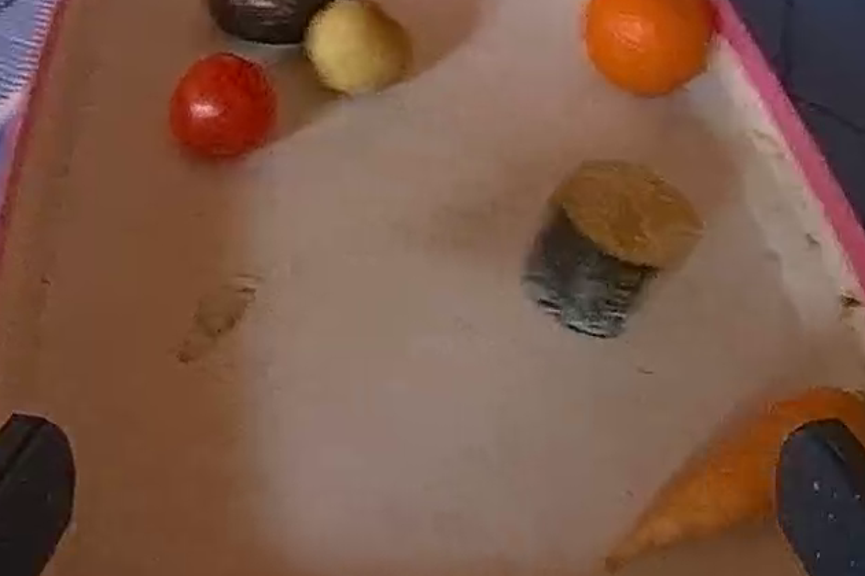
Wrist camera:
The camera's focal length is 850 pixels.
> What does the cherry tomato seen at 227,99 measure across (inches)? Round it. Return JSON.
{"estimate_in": 1}
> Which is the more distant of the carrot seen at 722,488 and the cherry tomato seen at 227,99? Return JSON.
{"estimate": "cherry tomato"}
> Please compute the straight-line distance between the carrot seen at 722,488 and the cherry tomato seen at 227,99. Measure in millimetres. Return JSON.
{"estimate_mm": 142}
